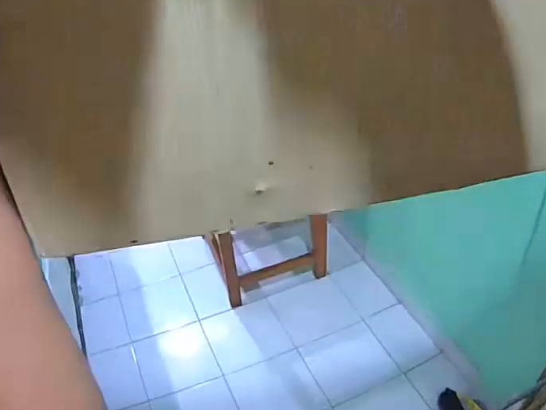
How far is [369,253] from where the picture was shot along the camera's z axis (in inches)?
83.92

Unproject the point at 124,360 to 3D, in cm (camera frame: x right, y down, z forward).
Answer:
(-61.6, 65.3, 189.4)

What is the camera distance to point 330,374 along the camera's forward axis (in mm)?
1720

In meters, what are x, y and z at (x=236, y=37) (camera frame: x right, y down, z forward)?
(-0.016, -0.074, 0.207)

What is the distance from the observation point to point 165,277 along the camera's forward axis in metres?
2.274

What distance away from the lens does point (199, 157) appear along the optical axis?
0.793 feet

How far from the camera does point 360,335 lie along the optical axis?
1.836m

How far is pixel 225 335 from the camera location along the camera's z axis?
1968 mm

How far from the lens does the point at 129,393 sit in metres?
1.730

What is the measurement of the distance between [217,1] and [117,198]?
0.115m

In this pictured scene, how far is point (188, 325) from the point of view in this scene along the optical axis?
6.645 feet

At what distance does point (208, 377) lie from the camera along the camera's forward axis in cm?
176.7

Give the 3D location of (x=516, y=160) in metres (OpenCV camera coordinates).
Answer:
(0.158, -0.028, 0.287)
